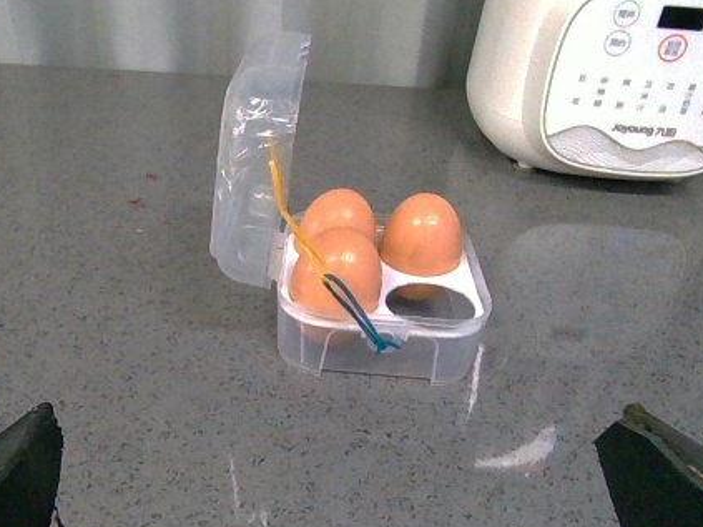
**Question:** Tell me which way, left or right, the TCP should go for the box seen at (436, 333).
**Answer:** Easy: right.

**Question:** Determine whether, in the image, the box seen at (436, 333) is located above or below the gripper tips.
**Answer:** In the image, the box seen at (436, 333) is above the gripper tips.

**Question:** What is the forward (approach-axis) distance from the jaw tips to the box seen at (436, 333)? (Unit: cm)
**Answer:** 16.6 centimetres more.

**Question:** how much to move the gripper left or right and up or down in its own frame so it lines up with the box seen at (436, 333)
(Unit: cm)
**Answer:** Go 6.4 centimetres right and 9.4 centimetres down.

